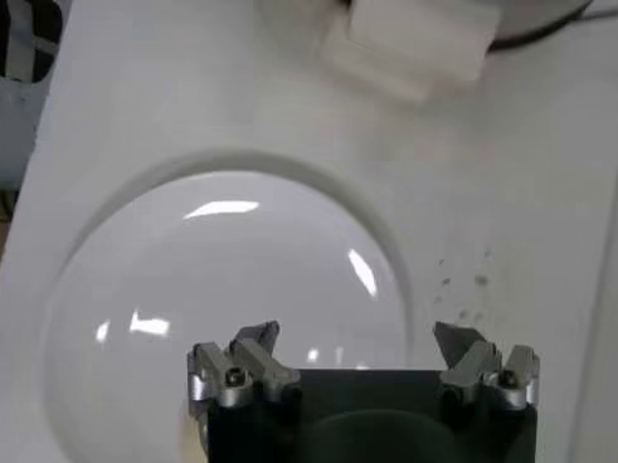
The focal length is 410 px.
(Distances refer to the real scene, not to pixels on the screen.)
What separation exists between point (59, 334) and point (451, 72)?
36.5 cm

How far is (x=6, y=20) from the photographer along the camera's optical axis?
79.7cm

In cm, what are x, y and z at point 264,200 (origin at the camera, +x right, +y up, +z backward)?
(-4.0, 2.8, -38.4)

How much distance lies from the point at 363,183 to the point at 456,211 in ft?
0.347

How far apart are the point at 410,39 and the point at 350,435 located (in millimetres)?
195

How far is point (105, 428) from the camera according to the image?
14.74 inches

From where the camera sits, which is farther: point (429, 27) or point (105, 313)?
point (105, 313)

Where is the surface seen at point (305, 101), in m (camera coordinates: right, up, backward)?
(-0.003, 0.128, -0.406)

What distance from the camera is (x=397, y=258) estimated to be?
417 mm

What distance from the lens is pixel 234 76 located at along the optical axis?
0.397m

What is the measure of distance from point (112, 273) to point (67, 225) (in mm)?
59

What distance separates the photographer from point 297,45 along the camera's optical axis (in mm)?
406

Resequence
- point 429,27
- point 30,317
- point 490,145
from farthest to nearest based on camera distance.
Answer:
1. point 490,145
2. point 30,317
3. point 429,27

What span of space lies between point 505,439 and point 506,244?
1.134 feet

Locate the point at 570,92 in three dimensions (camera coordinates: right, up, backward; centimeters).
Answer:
(29.9, 15.9, -44.7)

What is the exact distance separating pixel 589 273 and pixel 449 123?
0.237 meters

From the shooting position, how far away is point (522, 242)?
17.18 inches

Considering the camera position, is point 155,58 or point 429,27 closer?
point 429,27

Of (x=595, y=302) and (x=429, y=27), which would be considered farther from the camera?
(x=595, y=302)

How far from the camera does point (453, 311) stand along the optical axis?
0.425 m

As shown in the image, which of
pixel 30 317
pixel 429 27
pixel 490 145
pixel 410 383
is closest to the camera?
pixel 410 383

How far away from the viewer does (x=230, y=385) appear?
0.476ft

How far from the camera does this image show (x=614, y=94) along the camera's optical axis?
0.455 meters
